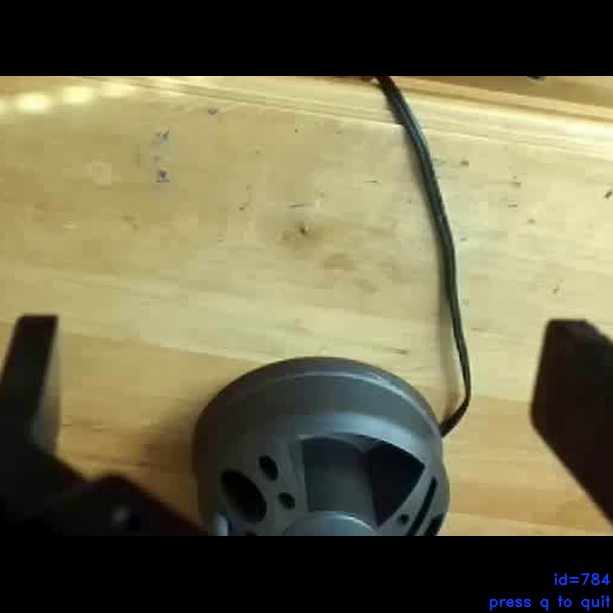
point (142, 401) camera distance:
61 cm
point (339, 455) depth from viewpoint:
59 cm
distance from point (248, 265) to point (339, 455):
14 cm
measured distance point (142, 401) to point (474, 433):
23 cm
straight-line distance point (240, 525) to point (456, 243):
22 cm
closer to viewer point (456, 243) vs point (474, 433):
Point (456, 243)
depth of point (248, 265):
55 cm
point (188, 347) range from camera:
58 cm
